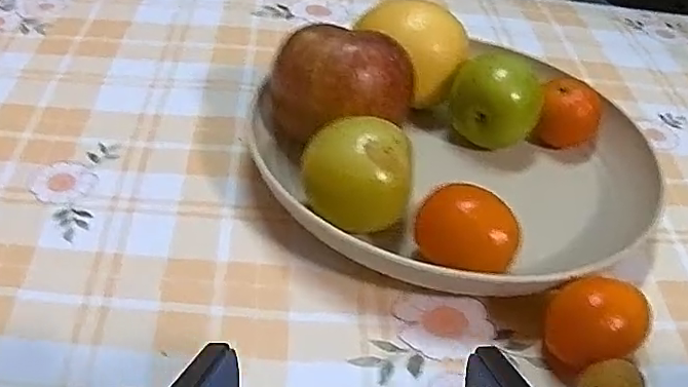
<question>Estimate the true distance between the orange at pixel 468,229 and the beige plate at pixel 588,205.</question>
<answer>Around 98 millimeters</answer>
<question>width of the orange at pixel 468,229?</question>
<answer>Around 41 millimeters</answer>
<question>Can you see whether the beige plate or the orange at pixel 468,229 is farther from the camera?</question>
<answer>The beige plate</answer>
